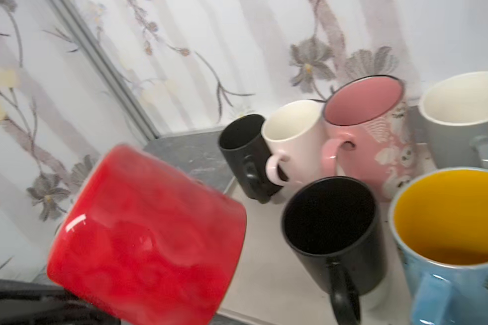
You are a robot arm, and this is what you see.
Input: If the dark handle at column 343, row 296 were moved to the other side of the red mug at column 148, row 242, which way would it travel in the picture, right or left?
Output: Left
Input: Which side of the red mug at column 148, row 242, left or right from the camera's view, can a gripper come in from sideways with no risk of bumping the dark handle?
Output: Left
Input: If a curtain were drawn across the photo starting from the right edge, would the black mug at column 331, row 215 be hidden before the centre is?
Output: Yes
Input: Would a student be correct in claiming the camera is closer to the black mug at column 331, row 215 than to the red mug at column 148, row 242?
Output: No
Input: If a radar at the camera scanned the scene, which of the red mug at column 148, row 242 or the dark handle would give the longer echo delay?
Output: The dark handle
